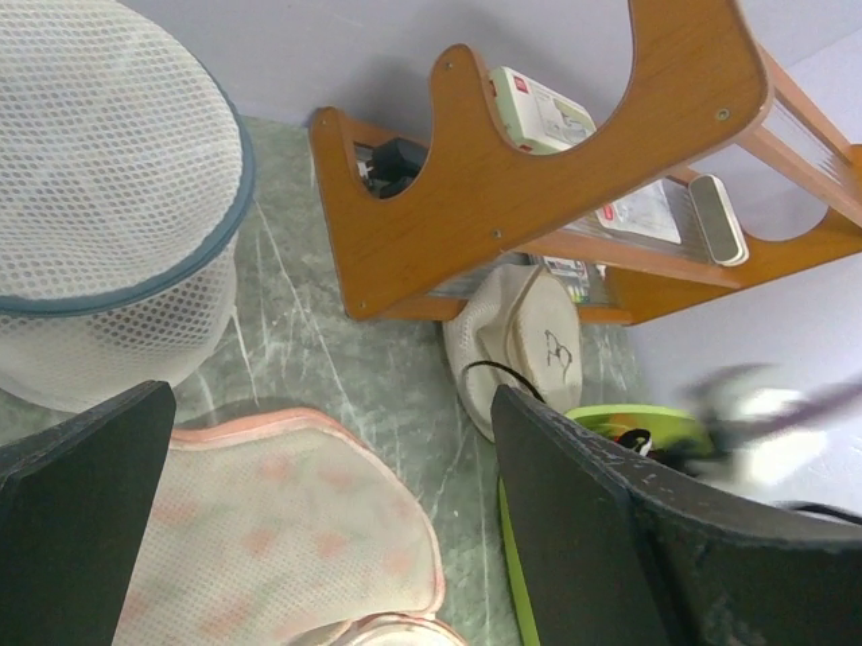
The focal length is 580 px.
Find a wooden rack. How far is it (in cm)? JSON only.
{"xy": [492, 198], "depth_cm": 36.5}
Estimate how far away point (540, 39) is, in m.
0.506
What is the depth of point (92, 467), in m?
0.103
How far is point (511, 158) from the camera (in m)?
0.355
